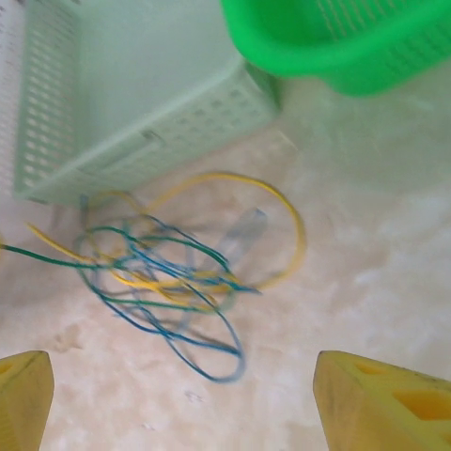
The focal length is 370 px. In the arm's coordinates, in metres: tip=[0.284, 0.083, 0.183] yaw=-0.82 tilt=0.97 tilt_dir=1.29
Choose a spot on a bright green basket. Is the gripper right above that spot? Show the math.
Bright green basket: at (364, 46)
Where the gripper would land: (351, 362)
Error right in the image ≈ 0.049 m
Error up in the image ≈ 0.135 m
Image right, in the arm's axes = (cos(yaw), sin(yaw)) = (cos(-0.82), sin(-0.82)) = (0.682, -0.731)
Image up, in the arm's axes = (-sin(yaw), cos(yaw)) = (0.731, 0.682)
Move = error right × image right + error up × image up = 0.049 × (0.682, -0.731) + 0.135 × (0.731, 0.682) = (0.132, 0.056) m
Target = tip + move = (0.284, 0.083) + (0.132, 0.056) = (0.416, 0.139) m
Distance to move = √(0.132² + 0.056²) = 0.143 m
Lined up (within 0.02 m)? 0.143 ≥ 0.02, so no
